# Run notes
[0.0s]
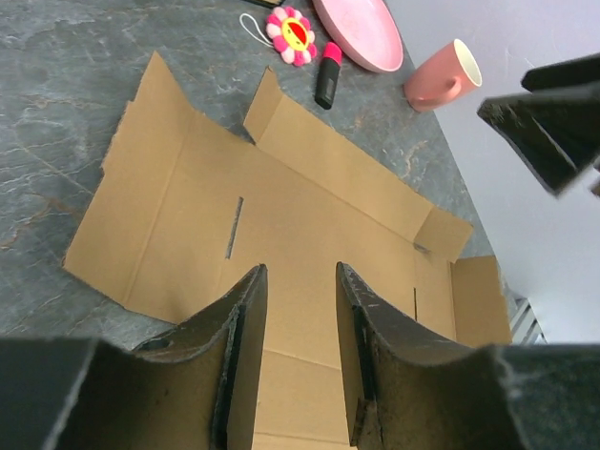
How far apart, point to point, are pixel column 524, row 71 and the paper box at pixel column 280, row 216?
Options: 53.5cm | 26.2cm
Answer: 53.5cm
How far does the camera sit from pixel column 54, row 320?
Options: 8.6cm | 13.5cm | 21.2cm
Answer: 21.2cm
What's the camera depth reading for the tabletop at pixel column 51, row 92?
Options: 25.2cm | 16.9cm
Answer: 25.2cm
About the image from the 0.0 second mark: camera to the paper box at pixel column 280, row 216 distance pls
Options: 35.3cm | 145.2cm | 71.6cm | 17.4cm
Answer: 35.3cm
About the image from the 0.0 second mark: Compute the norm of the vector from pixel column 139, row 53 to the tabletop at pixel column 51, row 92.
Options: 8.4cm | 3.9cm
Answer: 8.4cm
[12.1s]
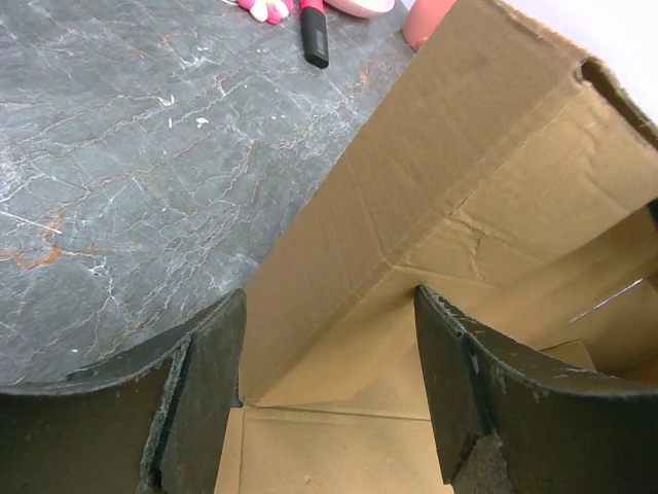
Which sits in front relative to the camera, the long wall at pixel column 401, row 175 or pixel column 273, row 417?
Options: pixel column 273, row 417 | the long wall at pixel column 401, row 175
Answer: the long wall at pixel column 401, row 175
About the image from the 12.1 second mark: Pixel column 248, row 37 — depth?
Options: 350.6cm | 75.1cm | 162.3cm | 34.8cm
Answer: 34.8cm
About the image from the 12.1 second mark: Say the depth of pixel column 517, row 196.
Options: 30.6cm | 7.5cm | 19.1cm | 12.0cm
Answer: 12.0cm
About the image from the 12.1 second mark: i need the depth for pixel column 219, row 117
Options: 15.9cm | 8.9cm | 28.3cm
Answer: 28.3cm
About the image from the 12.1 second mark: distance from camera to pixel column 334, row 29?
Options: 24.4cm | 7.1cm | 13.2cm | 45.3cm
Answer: 45.3cm
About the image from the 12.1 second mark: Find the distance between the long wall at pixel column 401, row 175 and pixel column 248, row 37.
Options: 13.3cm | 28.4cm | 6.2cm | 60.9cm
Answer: 28.4cm
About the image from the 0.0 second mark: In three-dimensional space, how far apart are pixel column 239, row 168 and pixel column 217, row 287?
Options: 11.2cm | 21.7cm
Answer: 11.2cm
